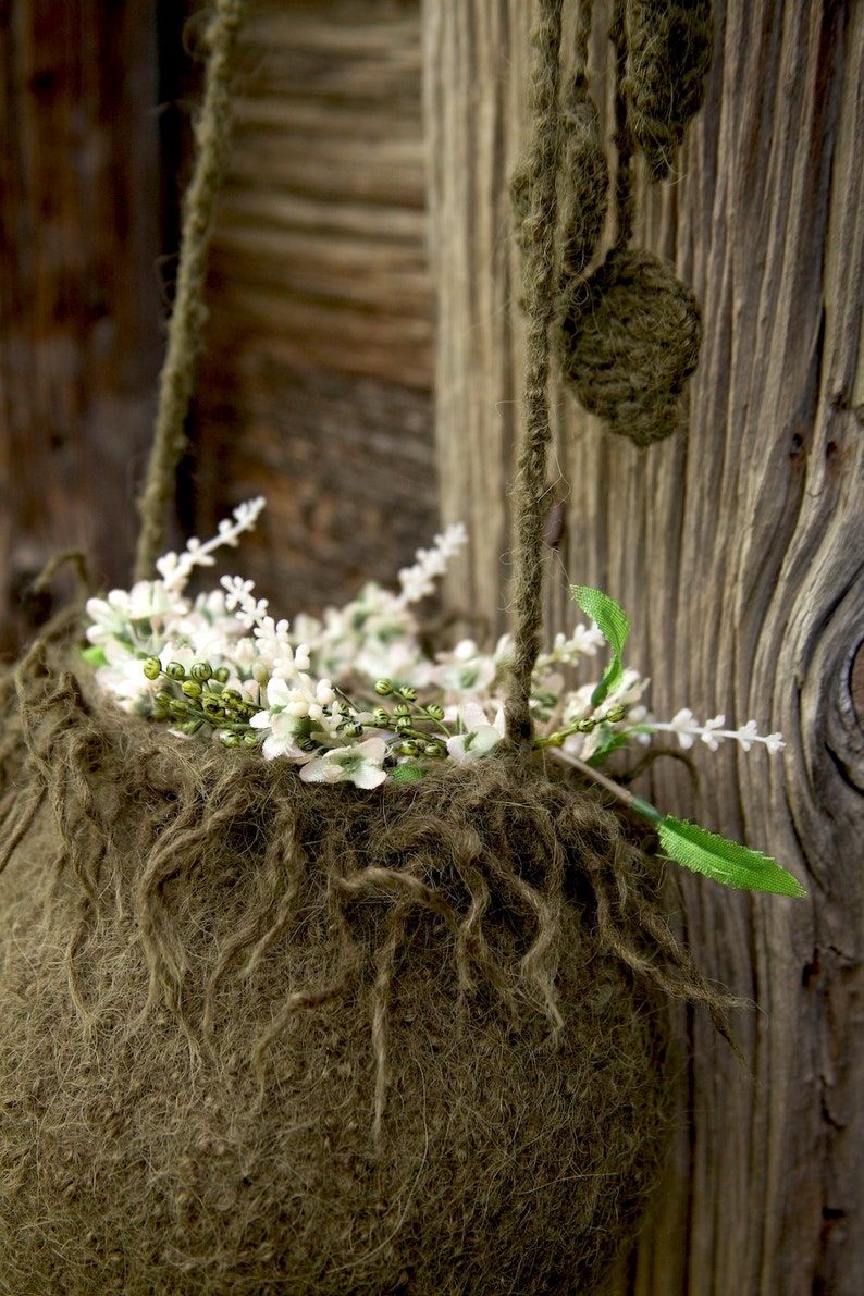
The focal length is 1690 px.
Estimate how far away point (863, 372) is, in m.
0.392
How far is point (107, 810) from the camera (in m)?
0.371
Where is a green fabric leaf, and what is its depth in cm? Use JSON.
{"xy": [725, 860], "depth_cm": 36.8}
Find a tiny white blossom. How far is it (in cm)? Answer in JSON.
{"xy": [348, 765], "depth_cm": 36.6}
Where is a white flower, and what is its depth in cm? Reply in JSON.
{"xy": [714, 732], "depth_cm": 38.6}
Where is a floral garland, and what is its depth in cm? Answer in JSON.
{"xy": [385, 684], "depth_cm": 37.5}
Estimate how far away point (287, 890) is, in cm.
35.4
